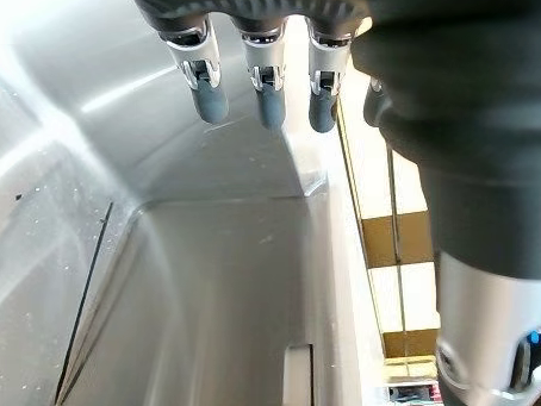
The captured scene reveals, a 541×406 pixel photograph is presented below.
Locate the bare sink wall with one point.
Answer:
[205, 308]

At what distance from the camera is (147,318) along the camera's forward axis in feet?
1.139

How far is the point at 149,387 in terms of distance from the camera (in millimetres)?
302

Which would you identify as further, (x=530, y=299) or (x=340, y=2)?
(x=340, y=2)

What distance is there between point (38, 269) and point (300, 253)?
218mm

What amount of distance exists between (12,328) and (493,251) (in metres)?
0.335

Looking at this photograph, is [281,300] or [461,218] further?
[281,300]

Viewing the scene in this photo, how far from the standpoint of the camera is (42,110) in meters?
0.343

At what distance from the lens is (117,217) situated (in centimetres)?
41.3

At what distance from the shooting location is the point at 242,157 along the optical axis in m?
0.375

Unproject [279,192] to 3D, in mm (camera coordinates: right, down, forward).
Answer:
(10, -11, 395)

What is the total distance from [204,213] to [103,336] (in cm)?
14.9

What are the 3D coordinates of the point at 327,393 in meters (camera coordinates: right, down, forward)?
(0.039, 0.130, 0.254)

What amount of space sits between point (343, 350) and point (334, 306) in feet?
0.119

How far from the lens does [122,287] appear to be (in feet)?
1.247

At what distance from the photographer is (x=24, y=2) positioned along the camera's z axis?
0.293 m

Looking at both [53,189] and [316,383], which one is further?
[53,189]

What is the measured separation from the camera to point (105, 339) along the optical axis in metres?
0.344
